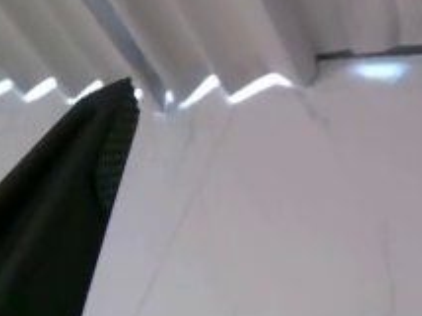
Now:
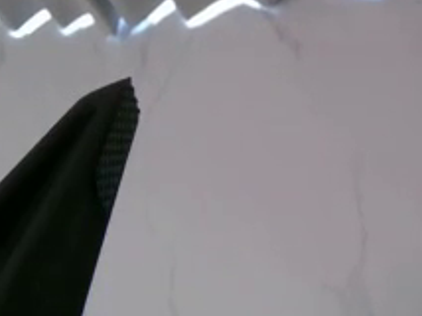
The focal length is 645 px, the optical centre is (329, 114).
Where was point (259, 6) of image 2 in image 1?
[292, 86]
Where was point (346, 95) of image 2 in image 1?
[370, 165]
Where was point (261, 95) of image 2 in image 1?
[298, 163]
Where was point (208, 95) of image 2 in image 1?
[251, 162]
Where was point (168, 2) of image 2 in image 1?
[212, 79]
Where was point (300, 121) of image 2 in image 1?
[333, 186]
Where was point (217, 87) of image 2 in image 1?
[259, 155]
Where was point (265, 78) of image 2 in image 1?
[300, 148]
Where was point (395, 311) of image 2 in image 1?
out of view
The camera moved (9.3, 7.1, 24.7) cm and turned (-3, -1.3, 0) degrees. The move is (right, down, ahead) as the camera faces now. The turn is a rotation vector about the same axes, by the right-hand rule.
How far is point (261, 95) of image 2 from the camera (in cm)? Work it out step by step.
Same point in image 1: (298, 163)
Lens distortion: small
Without the rotation = (298, 163) rotated by (3, 1.3, 0) degrees = (313, 129)
Parallax in x = 313 - 261 = 52 px
Pixels from centre = 313 - 329 = -16 px
Depth = (focal length · move right - pixels from centre · move ahead) / parallax = (645 · 9.3 - (-16) · 24.7) / 52 = (5998.5 - (-395.2)) / 52 = 6393.7 / 52 = 123.0 cm
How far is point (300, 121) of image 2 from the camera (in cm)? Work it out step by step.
Same point in image 1: (333, 186)
Lens distortion: small
Without the rotation = (333, 186) rotated by (3, 1.3, 0) degrees = (348, 152)
Parallax in x = 348 - 300 = 48 px
Pixels from centre = 348 - 329 = 19 px
Depth = (focal length · move right - pixels from centre · move ahead) / parallax = (645 · 9.3 - 19 · 24.7) / 48 = (5998.5 - 469.3) / 48 = 5529.2 / 48 = 115.2 cm
